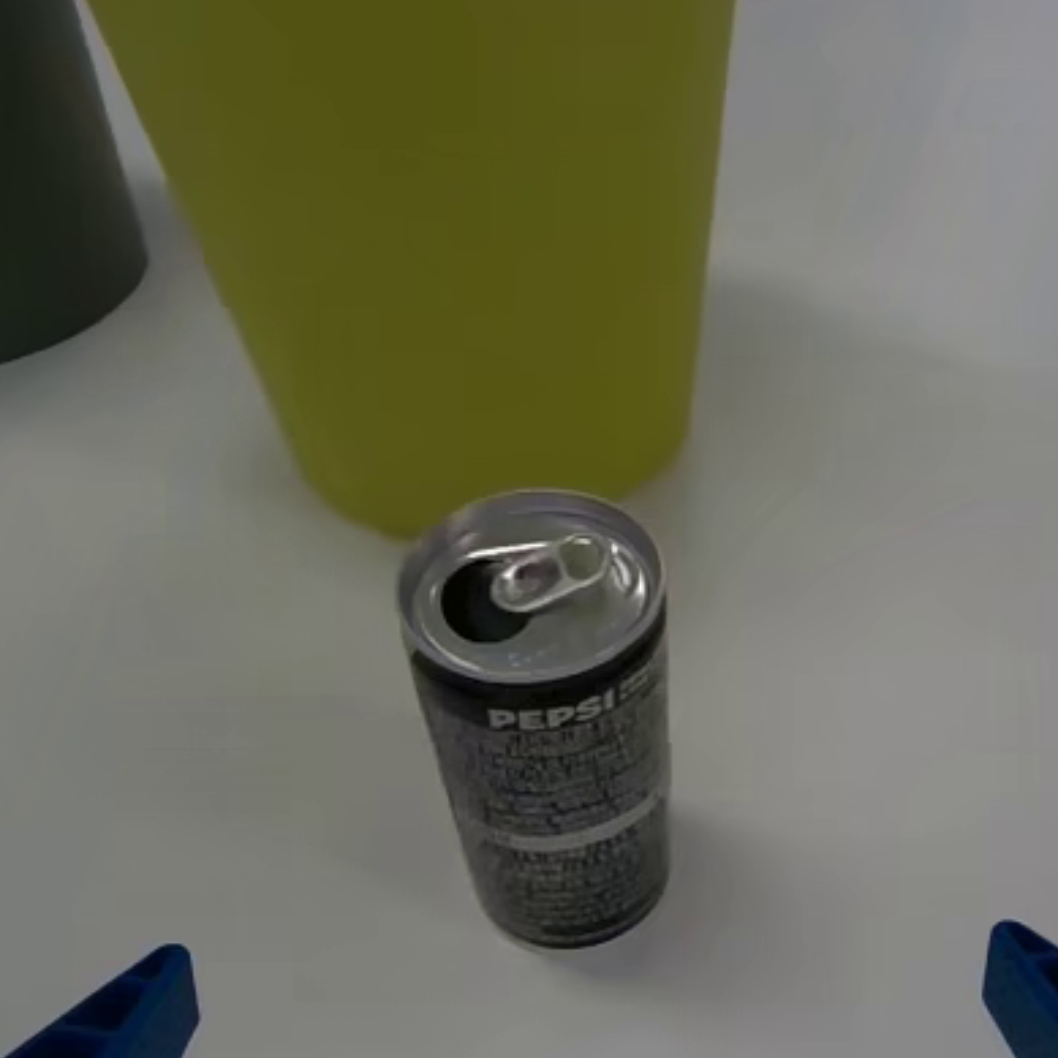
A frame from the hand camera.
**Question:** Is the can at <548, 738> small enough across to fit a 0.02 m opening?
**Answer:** No

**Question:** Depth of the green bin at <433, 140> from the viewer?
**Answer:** 0.261 m

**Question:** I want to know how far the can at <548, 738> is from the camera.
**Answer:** 0.202 m

